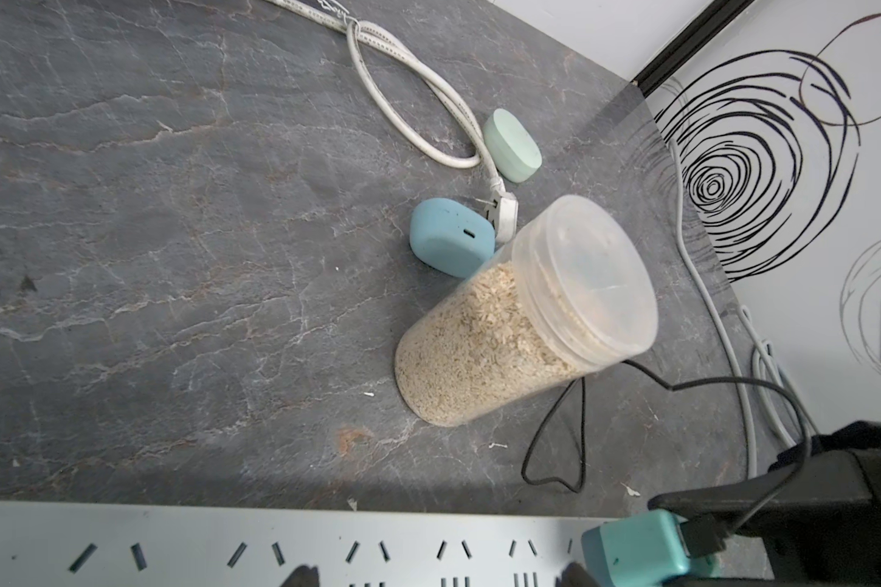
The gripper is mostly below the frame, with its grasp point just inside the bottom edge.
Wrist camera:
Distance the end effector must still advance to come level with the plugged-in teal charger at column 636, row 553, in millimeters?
73 millimeters.

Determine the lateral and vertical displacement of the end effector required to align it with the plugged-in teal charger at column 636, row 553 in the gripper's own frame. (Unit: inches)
Right: 3.8 inches, down: 3.5 inches.

